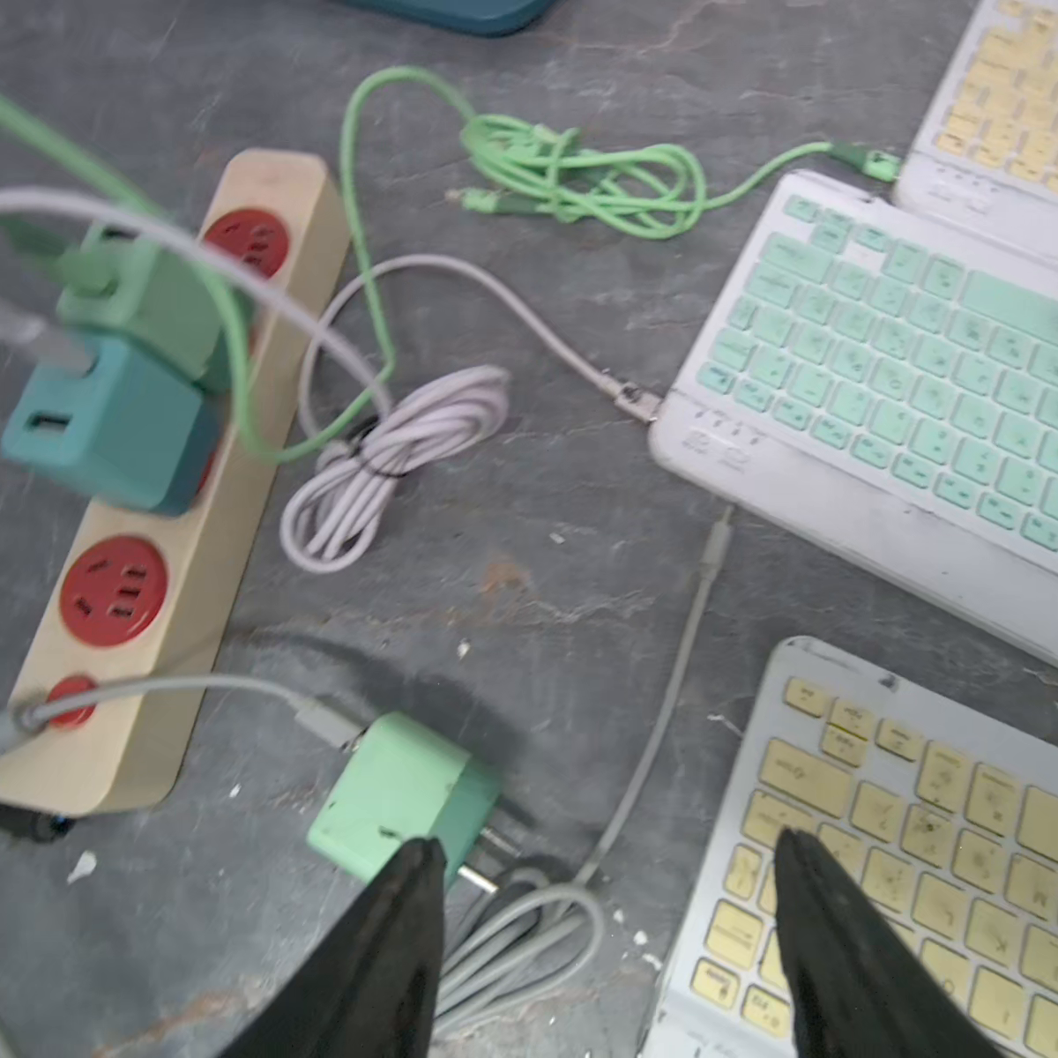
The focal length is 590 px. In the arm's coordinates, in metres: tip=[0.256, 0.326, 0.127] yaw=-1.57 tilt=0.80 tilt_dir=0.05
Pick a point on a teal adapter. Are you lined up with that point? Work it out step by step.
Teal adapter: at (413, 787)
Where the gripper would land if lowered vertically: (631, 803)
Gap right in the image ~ -0.067 m
Gap up in the image ~ 0.005 m
Image right, in the arm's axes = (cos(yaw), sin(yaw)) = (cos(-1.57), sin(-1.57)) = (0.001, -1.000)
Image up, in the arm's axes = (-sin(yaw), cos(yaw)) = (1.000, 0.001)
Move = gap right * image right + gap up * image up = -0.067 * (0.001, -1.000) + 0.005 * (1.000, 0.001) = (0.005, 0.067) m
Target = tip + move = (0.256, 0.326) + (0.005, 0.067) = (0.261, 0.393) m
Distance to move = sqrt(0.005**2 + 0.067**2) = 0.067 m
Lined up (within 0.02 m)? 0.067 >= 0.02, so no
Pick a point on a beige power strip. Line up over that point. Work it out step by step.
Beige power strip: at (108, 762)
Where the gripper would land if lowered vertically: (631, 803)
Gap right in the image ~ -0.171 m
Gap up in the image ~ 0.011 m
Image right, in the arm's axes = (cos(yaw), sin(yaw)) = (cos(-1.57), sin(-1.57)) = (0.001, -1.000)
Image up, in the arm's axes = (-sin(yaw), cos(yaw)) = (1.000, 0.001)
Move = gap right * image right + gap up * image up = -0.171 * (0.001, -1.000) + 0.011 * (1.000, 0.001) = (0.011, 0.171) m
Target = tip + move = (0.256, 0.326) + (0.011, 0.171) = (0.267, 0.497) m
Distance to move = sqrt(0.011**2 + 0.171**2) = 0.171 m
Lined up before moving (within 0.02 m)? 0.171 >= 0.02, so no
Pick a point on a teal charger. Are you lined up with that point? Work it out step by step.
Teal charger: at (119, 431)
Where the gripper would land if lowered vertically: (631, 803)
Gap right in the image ~ -0.151 m
Gap up in the image ~ 0.099 m
Image right, in the arm's axes = (cos(yaw), sin(yaw)) = (cos(-1.57), sin(-1.57)) = (0.001, -1.000)
Image up, in the arm's axes = (-sin(yaw), cos(yaw)) = (1.000, 0.001)
Move = gap right * image right + gap up * image up = -0.151 * (0.001, -1.000) + 0.099 * (1.000, 0.001) = (0.099, 0.151) m
Target = tip + move = (0.256, 0.326) + (0.099, 0.151) = (0.355, 0.477) m
Distance to move = sqrt(0.099**2 + 0.151**2) = 0.181 m
Lined up (within 0.02 m)? 0.181 >= 0.02, so no
